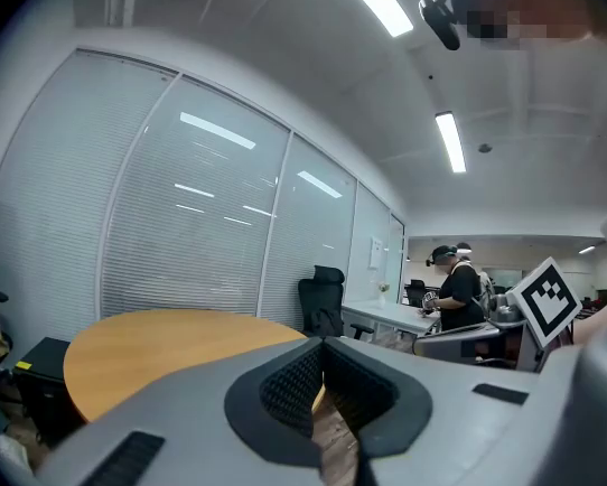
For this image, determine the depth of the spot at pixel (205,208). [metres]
1.065
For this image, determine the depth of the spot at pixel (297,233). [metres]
1.516
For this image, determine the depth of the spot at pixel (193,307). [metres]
0.978
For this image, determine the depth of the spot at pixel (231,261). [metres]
1.159
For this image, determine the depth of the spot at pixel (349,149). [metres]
2.085
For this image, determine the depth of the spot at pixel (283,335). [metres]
0.811
